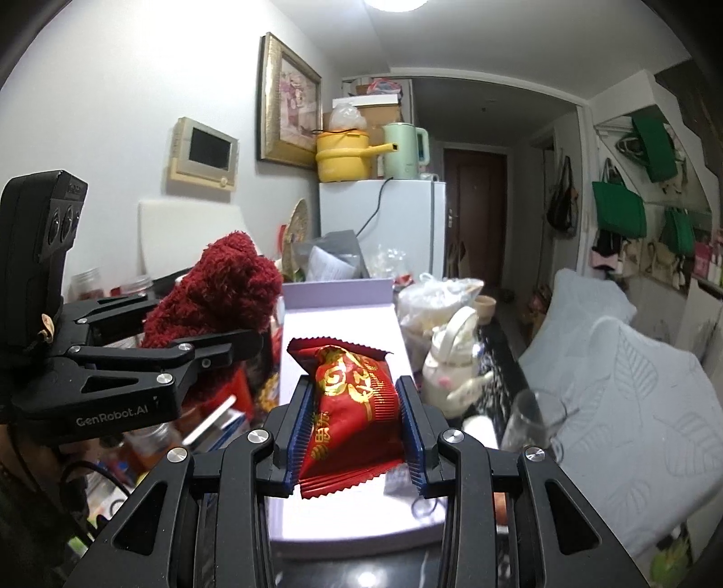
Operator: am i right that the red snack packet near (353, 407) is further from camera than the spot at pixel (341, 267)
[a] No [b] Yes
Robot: a
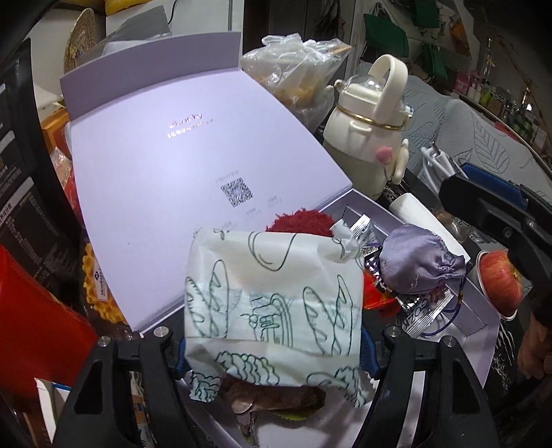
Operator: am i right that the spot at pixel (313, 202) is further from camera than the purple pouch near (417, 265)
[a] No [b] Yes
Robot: b
